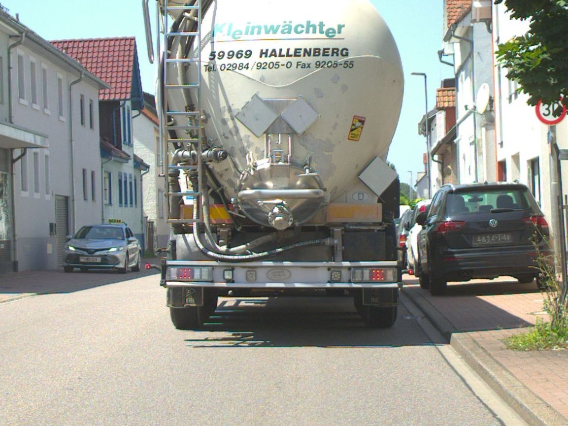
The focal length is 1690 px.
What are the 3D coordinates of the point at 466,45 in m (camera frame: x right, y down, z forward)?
(6.73, -6.15, 62.43)

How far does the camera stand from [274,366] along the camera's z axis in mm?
14665

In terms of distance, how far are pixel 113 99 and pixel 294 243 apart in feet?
163

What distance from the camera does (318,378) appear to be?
13625 mm

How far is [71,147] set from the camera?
5503 cm

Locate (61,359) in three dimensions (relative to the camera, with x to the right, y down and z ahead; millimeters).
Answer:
(-2053, 1348, 15563)

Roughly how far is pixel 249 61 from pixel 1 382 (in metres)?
4.15

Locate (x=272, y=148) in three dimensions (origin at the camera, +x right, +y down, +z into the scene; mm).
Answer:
(-113, -610, 16047)

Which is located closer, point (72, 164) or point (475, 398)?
point (475, 398)

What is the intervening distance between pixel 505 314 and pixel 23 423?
33.4ft

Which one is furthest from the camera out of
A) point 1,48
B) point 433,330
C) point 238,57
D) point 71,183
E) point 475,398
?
point 71,183

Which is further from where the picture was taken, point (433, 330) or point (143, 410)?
point (433, 330)

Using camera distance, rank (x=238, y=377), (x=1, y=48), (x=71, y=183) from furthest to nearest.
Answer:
(x=71, y=183)
(x=1, y=48)
(x=238, y=377)

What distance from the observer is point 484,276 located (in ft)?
80.2

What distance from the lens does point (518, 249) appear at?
23983mm

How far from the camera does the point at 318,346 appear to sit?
54.3 ft

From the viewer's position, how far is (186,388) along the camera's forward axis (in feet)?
42.1

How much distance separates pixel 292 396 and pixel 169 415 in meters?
1.31

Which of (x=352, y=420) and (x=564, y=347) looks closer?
(x=352, y=420)

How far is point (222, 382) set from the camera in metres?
13.3

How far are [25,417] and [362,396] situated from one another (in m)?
2.52

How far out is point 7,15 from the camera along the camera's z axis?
140ft

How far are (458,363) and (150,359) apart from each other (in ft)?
9.00
